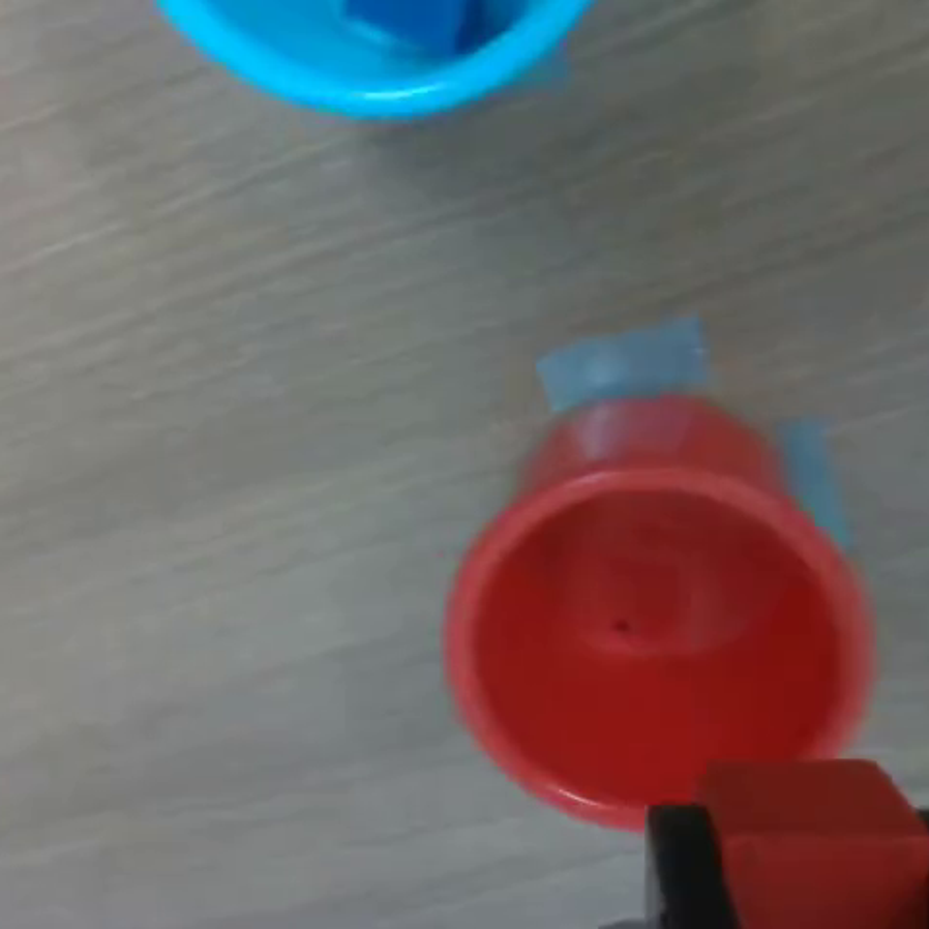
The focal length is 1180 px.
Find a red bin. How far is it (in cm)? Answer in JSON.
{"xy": [655, 620], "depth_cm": 33.6}
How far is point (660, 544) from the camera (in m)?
0.329
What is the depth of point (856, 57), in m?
0.285
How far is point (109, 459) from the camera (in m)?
0.338
